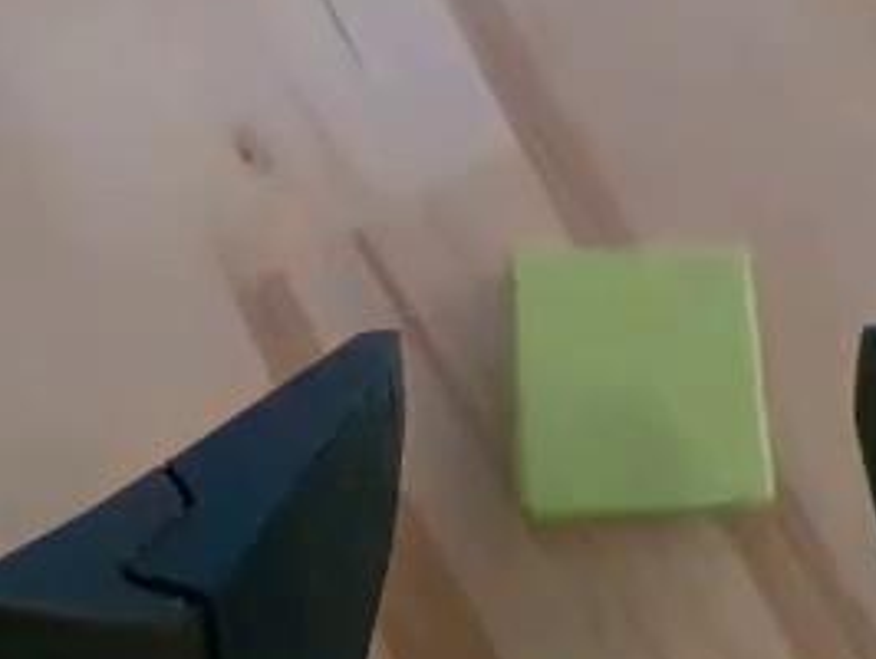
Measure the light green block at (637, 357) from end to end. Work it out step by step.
True size ~ 3.1 cm
Edges: (631, 249), (646, 516)
Size in the image = sqrt((646 - 631)**2 + (516 - 249)**2) = 267 px
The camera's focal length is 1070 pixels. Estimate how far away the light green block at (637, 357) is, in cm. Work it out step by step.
Depth = focal length * true size / size in the image = 1070 * 3.1 / 267 = 12.4 cm
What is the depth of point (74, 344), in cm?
13.9
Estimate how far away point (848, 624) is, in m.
0.133
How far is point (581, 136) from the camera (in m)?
0.149
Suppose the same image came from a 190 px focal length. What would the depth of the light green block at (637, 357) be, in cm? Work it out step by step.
Depth = focal length * true size / size in the image = 190 * 3.1 / 267 = 2.2 cm
